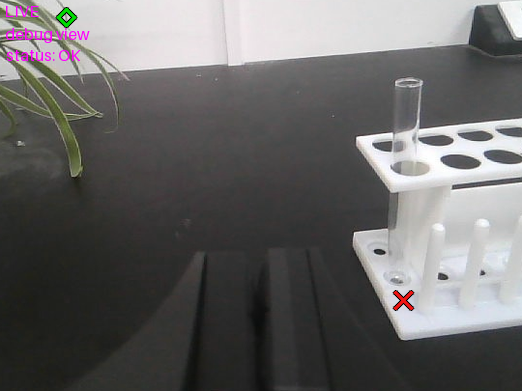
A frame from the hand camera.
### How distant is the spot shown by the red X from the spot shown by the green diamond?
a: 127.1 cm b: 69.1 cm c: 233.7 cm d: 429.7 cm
b: 69.1 cm

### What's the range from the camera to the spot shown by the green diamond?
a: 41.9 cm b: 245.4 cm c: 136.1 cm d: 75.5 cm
d: 75.5 cm

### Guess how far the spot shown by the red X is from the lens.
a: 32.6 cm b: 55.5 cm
a: 32.6 cm

